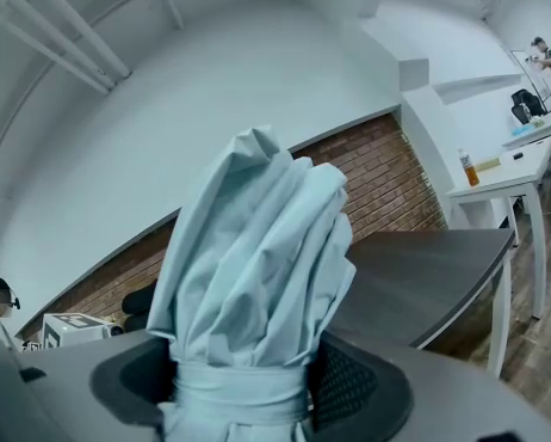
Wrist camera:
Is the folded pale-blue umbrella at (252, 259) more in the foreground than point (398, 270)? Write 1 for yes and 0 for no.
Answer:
1
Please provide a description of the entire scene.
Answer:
A bundle of pale-blue fabric, gathered by a band and resembling a folded umbrella, stands upright close to the camera between the dark parts of a gripper. Behind it are a dark tabletop and a white wall with a section of brick, all tilted in a wide-angle view. On the right, a bottle with amber contents stands on a white table, and a person is partly visible in the far background.
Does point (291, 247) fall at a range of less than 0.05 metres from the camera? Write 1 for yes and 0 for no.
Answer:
0
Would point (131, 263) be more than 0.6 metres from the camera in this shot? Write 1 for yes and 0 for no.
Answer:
1
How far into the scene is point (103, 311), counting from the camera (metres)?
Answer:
roughly 0.964 metres
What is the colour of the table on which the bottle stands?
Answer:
White.
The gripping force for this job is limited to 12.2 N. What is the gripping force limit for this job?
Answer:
12.2 N.
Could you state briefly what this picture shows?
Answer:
The picture shows a gathered bundle of pale-blue fabric, resembling a folded umbrella, close to a gripper in a room with tables and a partly brick wall.
